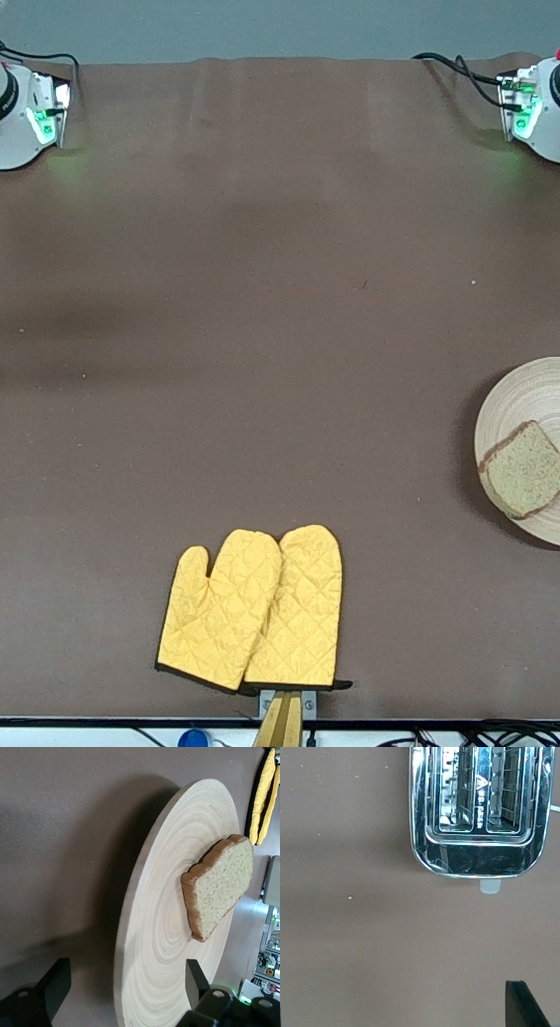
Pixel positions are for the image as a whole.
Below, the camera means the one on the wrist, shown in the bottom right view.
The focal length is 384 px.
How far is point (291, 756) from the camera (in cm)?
58.7
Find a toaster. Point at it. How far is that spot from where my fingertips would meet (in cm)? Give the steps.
Where the fingertips would meet: at (392, 988), depth ≈ 16.4 cm
Toaster: at (485, 760), depth ≈ 40.8 cm
Ahead = object depth - fingertip depth = 40.8 - 16.4 = 24.4 cm
Right of the fingertips ≈ 8.3 cm
Down from the fingertips ≈ -15.5 cm
Total distance = √(ahead² + right² + down²) = √(24.4² + 8.3² + (-15.5)²) = 30.1 cm
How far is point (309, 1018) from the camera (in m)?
0.667
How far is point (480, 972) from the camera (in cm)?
64.6
